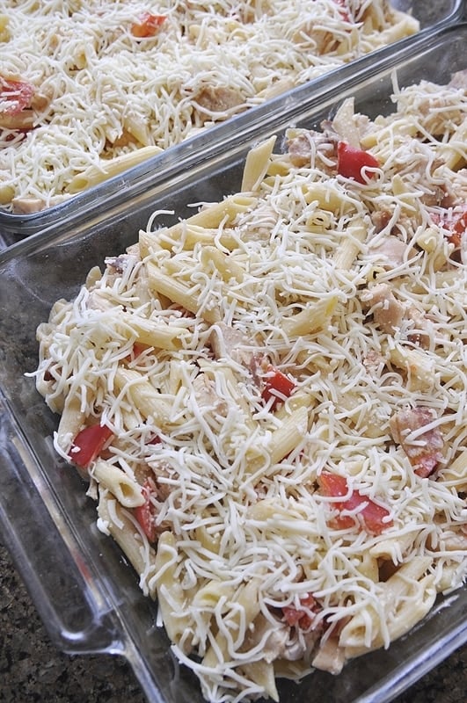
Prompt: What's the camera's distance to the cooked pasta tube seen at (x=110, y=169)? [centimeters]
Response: 54.6 cm

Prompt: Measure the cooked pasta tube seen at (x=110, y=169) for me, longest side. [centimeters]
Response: 5.0 cm

